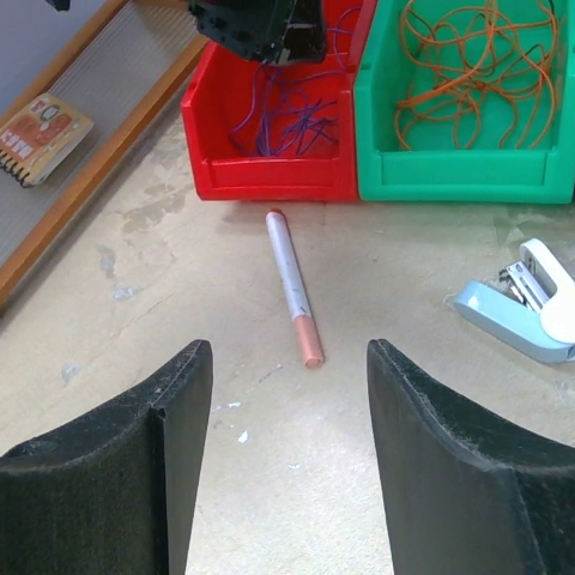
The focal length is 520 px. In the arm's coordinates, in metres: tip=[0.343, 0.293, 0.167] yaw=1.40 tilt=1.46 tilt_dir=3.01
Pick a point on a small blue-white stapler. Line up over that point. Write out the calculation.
Small blue-white stapler: at (539, 316)
Going straight down, the gripper lands at: (388, 470)
Error right in the picture: about 0.088 m
Error up in the picture: about 0.062 m
Picture right, in the arm's axes = (cos(yaw), sin(yaw)) = (cos(1.40), sin(1.40)) = (0.170, 0.985)
Picture up, in the arm's axes = (-sin(yaw), cos(yaw)) = (-0.985, 0.170)
Move = error right * picture right + error up * picture up = 0.088 * (0.170, 0.985) + 0.062 * (-0.985, 0.170) = (-0.046, 0.097) m
Target = tip + move = (0.343, 0.293) + (-0.046, 0.097) = (0.297, 0.390) m
Distance to move = sqrt((-0.046)^2 + 0.097^2) = 0.107 m
Lined up before moving (within 0.02 m)? 0.107 >= 0.02, so no
